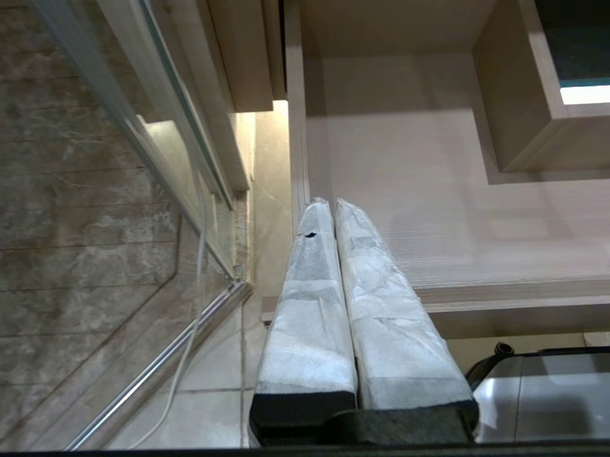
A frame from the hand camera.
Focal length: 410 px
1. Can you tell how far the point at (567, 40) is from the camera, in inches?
roughly 25.7 in
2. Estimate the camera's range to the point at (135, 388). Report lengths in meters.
roughly 0.623 m
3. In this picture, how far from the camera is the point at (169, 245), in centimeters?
roughly 73.7 cm
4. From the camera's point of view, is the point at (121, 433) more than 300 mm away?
yes
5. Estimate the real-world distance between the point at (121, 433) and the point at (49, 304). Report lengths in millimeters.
roughly 251 mm
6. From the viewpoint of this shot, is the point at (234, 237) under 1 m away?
yes
